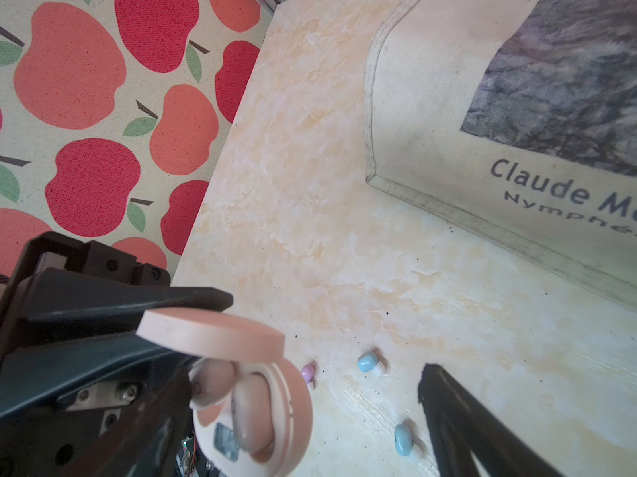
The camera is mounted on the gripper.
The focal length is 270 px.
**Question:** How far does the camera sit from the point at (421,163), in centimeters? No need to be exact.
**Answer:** 24

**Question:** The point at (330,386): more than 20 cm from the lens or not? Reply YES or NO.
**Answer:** YES

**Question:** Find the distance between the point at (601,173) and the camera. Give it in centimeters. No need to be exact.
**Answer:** 16

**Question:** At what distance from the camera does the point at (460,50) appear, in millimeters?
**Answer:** 194

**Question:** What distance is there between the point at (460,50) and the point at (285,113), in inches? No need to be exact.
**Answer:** 13

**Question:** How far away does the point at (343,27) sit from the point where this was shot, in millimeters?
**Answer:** 434

